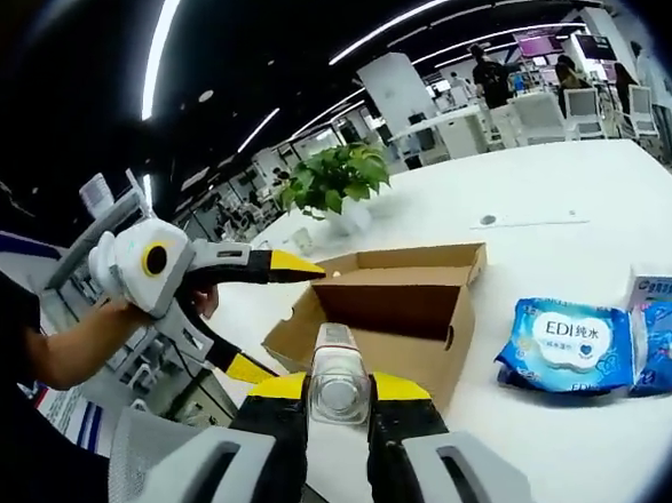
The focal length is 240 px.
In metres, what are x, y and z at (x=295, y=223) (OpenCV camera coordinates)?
(-0.241, -0.170, 1.441)

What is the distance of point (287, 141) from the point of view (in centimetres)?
556.1

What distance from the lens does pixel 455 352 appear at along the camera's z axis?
0.728 ft

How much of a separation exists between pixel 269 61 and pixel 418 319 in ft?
12.602

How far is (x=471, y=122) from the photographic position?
2.473m

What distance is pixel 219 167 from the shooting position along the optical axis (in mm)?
5461

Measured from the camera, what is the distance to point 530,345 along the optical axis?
7.30 inches

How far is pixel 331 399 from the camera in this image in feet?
0.296

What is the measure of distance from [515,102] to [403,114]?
390.6 centimetres

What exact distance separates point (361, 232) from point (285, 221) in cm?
102.0

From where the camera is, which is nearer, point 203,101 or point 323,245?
point 323,245

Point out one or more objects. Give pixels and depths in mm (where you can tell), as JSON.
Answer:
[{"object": "potted plant", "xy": [331, 192], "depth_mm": 684}, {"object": "round white table", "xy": [555, 196]}, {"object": "box", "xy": [402, 309], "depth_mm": 342}]

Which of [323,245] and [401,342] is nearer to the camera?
[401,342]

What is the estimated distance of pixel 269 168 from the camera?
5.784 metres

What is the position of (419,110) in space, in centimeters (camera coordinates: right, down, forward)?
(186.0, -320.2, 454.2)

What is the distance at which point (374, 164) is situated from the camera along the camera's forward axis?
720 millimetres

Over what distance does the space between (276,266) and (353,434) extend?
24.6cm

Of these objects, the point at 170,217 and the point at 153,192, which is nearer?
the point at 153,192
